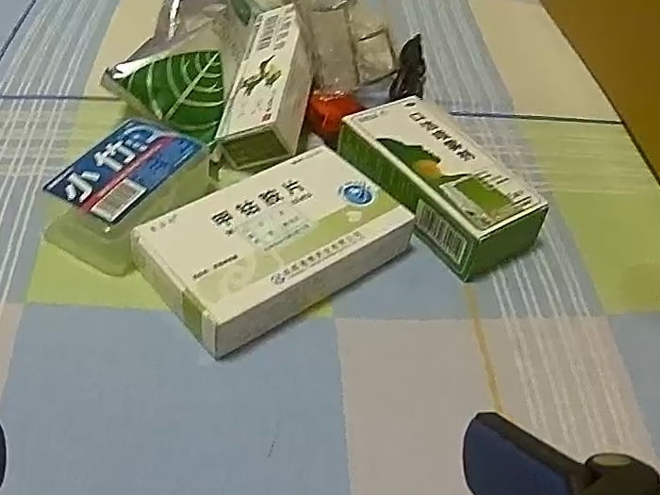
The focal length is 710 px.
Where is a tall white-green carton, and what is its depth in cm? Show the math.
Location: (266, 89)
Endpoints: (235, 78), (307, 100)
Apparent span = sqrt((307 - 235)^2 + (100 - 78)^2) = 75 px
Real span: about 4.5 cm
Distance from the camera = focal length * real span / apparent span = 710 * 4.5 / 75 = 42.6 cm
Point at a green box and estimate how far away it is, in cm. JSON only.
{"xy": [445, 185], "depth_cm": 35.2}
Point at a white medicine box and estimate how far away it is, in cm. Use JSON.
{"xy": [275, 246], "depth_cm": 32.6}
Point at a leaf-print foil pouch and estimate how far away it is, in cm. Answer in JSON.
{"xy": [173, 89], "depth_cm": 39.8}
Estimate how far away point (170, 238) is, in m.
0.33
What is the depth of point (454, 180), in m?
0.35
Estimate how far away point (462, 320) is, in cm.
32.9
